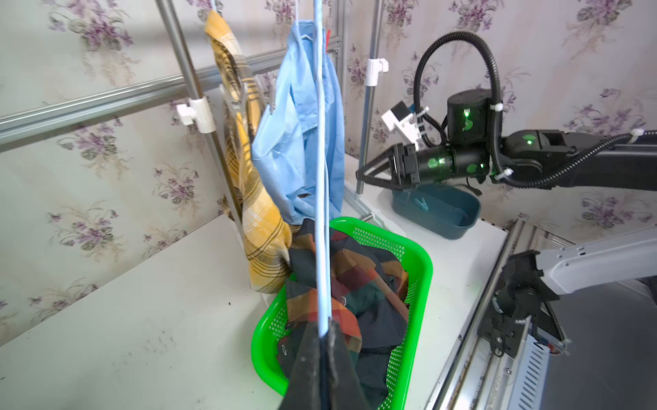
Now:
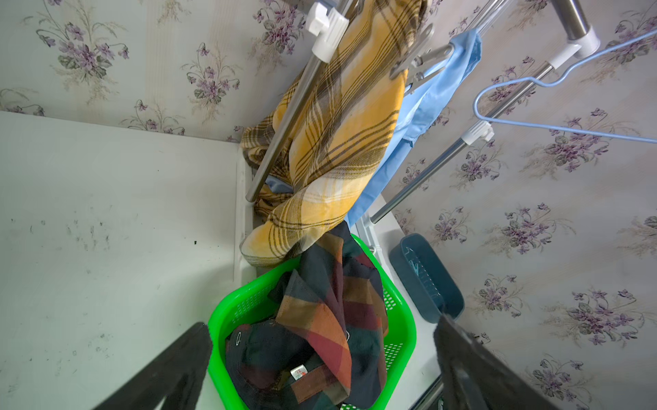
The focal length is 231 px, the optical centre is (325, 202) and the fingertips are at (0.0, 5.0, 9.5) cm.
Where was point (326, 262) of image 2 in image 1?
[308, 257]
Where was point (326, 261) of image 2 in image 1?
[308, 256]
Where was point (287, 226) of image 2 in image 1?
[253, 255]
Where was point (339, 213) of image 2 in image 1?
[274, 224]
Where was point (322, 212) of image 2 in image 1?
[261, 232]
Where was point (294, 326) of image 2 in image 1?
[299, 317]
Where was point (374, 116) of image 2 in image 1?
[241, 153]
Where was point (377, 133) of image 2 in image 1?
[245, 164]
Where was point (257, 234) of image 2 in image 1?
[249, 272]
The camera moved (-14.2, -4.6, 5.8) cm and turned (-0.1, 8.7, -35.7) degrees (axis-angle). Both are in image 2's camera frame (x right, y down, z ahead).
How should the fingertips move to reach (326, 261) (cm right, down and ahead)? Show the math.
Same point in image 1: (308, 256)
Lens distortion: small
Corrected for the turn = (308, 256) rotated by (0.1, -8.7, 35.7) degrees = (245, 226)
Disparity in x = 245 − 326 = -81 px
Pixels from centre = 245 − 325 = -80 px
Depth = (focal length × move right − pixels from centre × move ahead) ÷ disparity = (231 × (-14.2) − (-80) × 5.8) ÷ (-81) = (-3280.2 − (-464)) ÷ (-81) = -2816.2 ÷ (-81) = 34.8 cm
Right of the camera ≈ 0.2 cm
Down from the camera ≈ 8.4 cm
From the fingertips = (right, down, depth) − fingertips = (0.2, 8.4, 34.8) − (0.0, 5.0, 9.5) = (0.2, 3.4, 25.3) cm
Between the fingers? no
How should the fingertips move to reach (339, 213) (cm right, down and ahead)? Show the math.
Same point in image 1: (274, 224)
Lens distortion: small
Corrected for the turn = (274, 224) rotated by (0.1, -8.7, 35.7) degrees = (235, 178)
Disparity in x = 235 − 339 = -104 px
Pixels from centre = 235 − 325 = -90 px
Depth = (focal length × move right − pixels from centre × move ahead) ÷ disparity = (231 × (-14.2) − (-90) × 5.8) ÷ (-104) = (-3280.2 − (-522)) ÷ (-104) = -2758.2 ÷ (-104) = 26.5 cm
Right of the camera = (x − centre x) × depth ÷ focal length = (339 − 325) × 26.5 ÷ 231 = 1.6 cm
Down from the camera = (y − centre y) × depth ÷ focal length = (213 − 202) × 26.5 ÷ 231 = 1.3 cm
From the fingertips = (right, down, depth) − fingertips = (1.6, 1.3, 26.5) − (0.0, 5.0, 9.5) = (1.6, -3.7, 17.0) cm
Between the fingers? no
